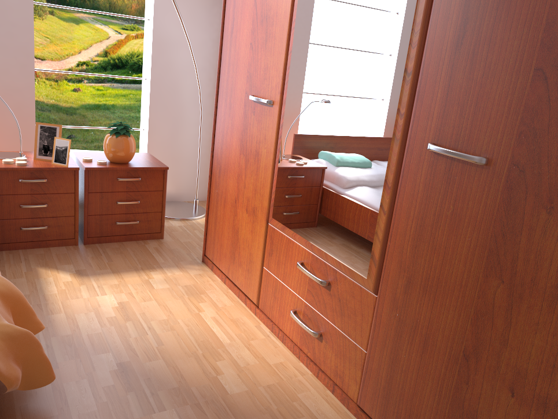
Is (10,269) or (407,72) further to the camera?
(10,269)

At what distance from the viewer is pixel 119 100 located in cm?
509

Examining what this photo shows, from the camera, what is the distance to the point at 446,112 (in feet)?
4.20

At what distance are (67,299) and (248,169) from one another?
94 cm

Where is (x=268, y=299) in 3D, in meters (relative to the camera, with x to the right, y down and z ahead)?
(-0.05, 0.37, 2.14)

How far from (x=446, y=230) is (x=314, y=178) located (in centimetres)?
60

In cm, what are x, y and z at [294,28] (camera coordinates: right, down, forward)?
(6, -65, 185)

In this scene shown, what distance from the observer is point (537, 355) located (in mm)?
1099

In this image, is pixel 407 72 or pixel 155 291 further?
pixel 155 291

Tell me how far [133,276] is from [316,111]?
1261 millimetres

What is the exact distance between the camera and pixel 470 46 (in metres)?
1.21

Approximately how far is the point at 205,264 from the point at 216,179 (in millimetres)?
475

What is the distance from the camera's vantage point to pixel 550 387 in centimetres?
108

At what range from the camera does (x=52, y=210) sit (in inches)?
103

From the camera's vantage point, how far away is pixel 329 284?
5.75ft

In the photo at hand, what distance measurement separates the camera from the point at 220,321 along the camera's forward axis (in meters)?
2.14

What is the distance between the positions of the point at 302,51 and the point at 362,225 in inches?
26.7

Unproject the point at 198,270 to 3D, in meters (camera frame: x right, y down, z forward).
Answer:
(-0.41, 0.31, 2.60)

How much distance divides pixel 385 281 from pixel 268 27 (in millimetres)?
1121

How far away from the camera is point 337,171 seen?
1.67 metres

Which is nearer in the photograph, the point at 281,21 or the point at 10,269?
the point at 281,21

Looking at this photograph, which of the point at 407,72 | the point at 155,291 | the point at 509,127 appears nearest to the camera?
the point at 509,127

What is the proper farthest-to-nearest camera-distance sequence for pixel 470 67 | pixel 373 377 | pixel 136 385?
pixel 136 385
pixel 373 377
pixel 470 67
